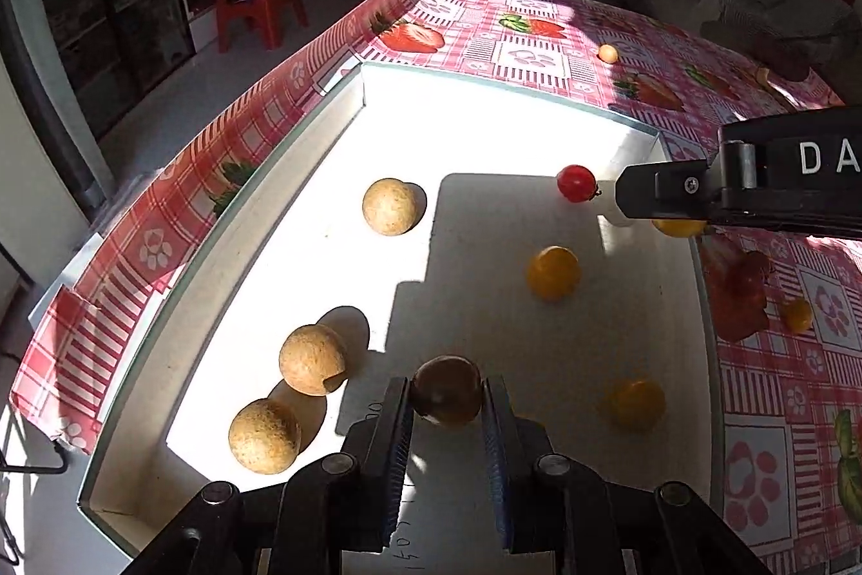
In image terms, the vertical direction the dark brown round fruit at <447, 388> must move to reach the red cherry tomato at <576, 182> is up.
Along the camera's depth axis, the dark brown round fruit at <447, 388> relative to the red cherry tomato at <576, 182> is closer.
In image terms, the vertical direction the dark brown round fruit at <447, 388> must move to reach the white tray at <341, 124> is up.
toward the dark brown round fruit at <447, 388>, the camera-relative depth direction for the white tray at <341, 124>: closer
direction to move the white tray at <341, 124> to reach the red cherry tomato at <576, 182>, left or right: right
